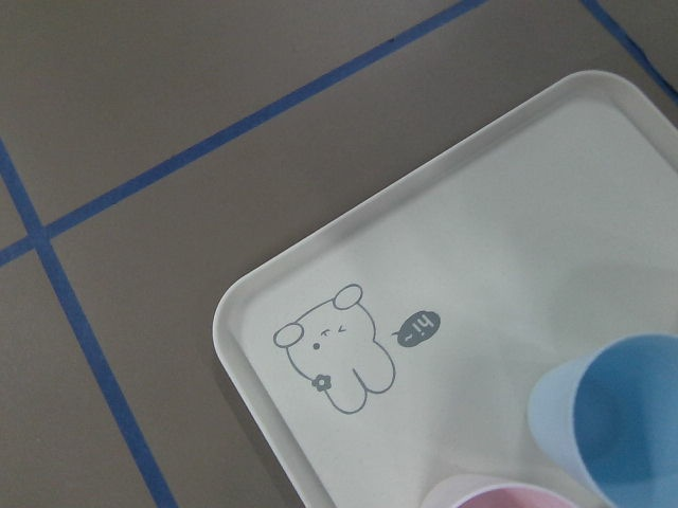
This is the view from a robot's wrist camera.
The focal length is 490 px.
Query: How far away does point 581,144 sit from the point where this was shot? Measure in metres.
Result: Its depth is about 0.315 metres.
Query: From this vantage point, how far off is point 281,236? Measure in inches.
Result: Approximately 12.0 inches.
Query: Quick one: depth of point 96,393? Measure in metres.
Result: Approximately 0.283 metres.
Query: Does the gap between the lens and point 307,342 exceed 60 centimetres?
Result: no
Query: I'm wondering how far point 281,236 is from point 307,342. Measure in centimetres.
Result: 6.7 centimetres
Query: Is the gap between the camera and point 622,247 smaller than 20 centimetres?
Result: no
